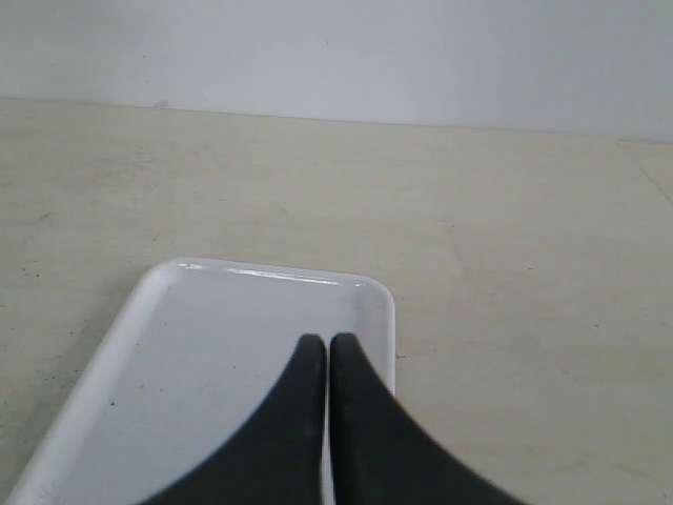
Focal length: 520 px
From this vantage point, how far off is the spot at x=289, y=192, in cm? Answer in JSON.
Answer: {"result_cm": 52.7}
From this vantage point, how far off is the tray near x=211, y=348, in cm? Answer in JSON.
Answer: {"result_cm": 35.8}
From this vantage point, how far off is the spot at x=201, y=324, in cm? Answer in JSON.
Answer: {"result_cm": 37.6}
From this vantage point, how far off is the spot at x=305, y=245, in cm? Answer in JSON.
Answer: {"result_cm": 45.7}
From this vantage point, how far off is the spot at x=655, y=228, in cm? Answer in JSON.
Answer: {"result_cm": 50.7}
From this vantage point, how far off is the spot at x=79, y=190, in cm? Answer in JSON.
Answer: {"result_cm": 50.9}
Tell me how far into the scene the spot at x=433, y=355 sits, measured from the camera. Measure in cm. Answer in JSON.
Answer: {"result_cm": 36.4}
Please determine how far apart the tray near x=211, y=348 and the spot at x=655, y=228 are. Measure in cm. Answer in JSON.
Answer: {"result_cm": 43.1}
